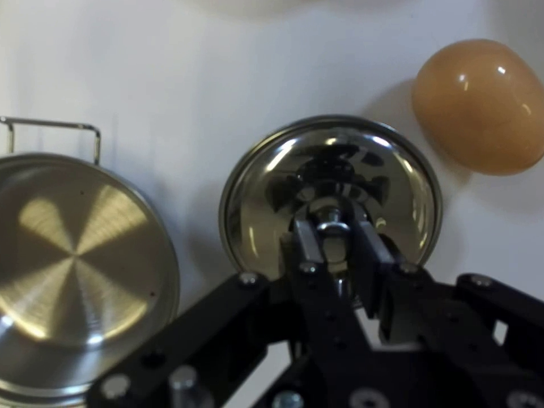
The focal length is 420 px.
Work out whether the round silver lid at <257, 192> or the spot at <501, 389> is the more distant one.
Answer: The round silver lid at <257, 192>.
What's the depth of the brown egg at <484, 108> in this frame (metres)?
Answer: 0.160 metres.
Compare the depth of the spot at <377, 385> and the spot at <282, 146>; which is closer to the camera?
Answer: The spot at <377, 385>.
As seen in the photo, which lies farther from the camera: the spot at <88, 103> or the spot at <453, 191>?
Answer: The spot at <453, 191>.
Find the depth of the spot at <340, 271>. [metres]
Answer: 0.167 metres.
